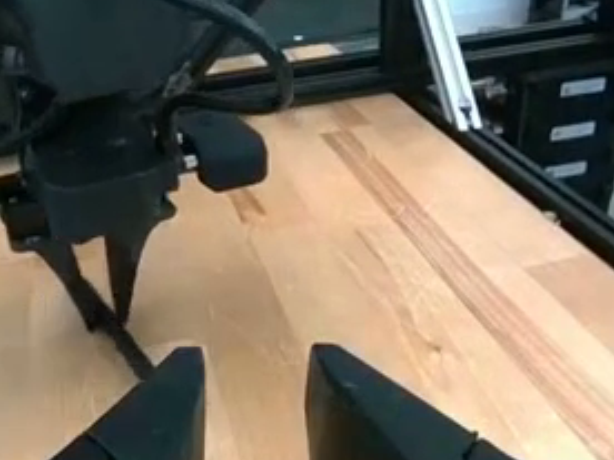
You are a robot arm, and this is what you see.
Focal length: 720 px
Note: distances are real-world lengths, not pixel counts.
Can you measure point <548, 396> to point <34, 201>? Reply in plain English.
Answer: I'd say 10.0 inches.
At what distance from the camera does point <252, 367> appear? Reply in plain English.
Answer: 14.2 inches.
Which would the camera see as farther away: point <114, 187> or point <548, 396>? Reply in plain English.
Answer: I'd go with point <548, 396>.
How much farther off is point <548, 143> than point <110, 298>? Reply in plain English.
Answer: Approximately 13.5 inches.
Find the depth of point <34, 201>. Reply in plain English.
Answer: Close to 13.1 inches.
